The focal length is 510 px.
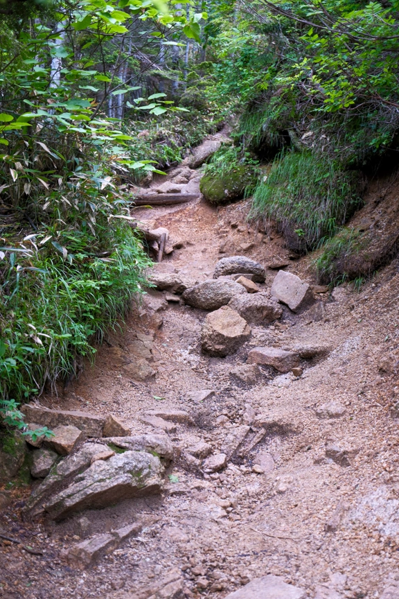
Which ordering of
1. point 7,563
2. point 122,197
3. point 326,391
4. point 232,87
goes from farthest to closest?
point 232,87, point 122,197, point 326,391, point 7,563

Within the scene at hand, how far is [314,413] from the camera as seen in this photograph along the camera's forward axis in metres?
3.77

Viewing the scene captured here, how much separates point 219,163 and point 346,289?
12.4ft

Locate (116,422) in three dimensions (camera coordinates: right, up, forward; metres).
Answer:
(-0.56, -0.82, 3.37)

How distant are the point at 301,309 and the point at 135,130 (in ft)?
23.9

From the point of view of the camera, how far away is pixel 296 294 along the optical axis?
18.7 ft

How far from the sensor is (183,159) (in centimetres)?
1121

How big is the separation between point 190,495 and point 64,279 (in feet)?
6.32

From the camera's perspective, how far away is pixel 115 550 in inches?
107

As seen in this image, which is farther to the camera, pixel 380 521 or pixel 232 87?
pixel 232 87

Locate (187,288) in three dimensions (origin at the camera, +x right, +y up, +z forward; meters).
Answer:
(-0.14, 0.12, 5.85)

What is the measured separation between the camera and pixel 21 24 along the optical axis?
1.97 metres

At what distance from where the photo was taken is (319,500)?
293 centimetres

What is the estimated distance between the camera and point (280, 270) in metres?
6.18

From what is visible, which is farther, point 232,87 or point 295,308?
point 232,87

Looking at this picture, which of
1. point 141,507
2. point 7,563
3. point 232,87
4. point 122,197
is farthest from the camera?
point 232,87

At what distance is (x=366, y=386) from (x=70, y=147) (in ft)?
10.4

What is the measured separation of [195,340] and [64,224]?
1.79 meters

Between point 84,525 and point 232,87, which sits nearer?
point 84,525

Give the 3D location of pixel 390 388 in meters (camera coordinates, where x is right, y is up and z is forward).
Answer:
(1.32, -0.62, 3.51)

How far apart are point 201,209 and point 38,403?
5.67 meters

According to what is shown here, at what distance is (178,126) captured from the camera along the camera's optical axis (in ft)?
38.8

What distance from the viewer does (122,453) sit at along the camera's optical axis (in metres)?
3.12
